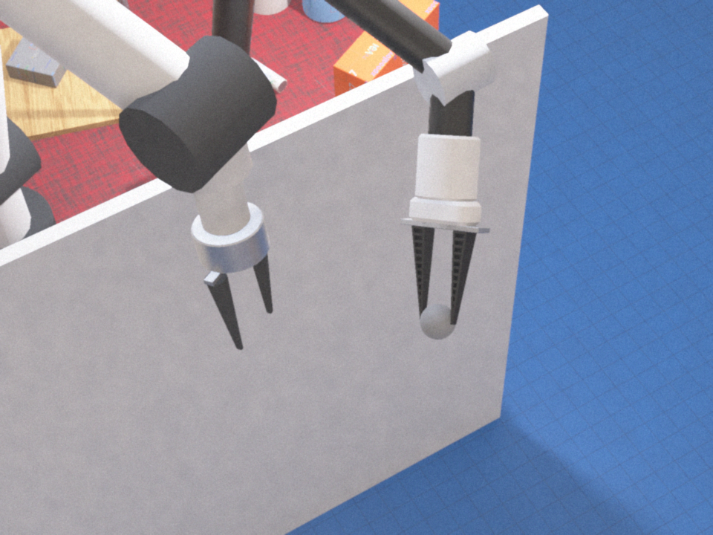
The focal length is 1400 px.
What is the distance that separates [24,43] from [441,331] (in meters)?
0.894

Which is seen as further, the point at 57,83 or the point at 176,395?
the point at 57,83

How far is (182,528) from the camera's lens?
2.234 metres

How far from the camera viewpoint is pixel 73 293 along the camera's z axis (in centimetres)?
164.0

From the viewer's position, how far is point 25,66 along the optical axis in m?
2.053

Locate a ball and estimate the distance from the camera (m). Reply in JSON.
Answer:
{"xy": [437, 322], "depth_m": 1.534}

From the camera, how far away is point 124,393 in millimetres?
1856

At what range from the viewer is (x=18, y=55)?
81.32 inches

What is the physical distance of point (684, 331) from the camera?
2674 millimetres

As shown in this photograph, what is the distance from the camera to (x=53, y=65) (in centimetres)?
205.2

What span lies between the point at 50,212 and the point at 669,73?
5.319ft

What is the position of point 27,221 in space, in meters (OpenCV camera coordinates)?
(-0.441, -0.061, 1.877)

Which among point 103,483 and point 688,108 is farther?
point 688,108

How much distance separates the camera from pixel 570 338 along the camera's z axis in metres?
2.672

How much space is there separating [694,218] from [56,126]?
54.24 inches

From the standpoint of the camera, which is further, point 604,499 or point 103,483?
point 604,499

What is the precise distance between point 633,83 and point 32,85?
4.766ft

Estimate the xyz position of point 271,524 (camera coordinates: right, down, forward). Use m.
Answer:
(-0.146, 0.441, 2.401)
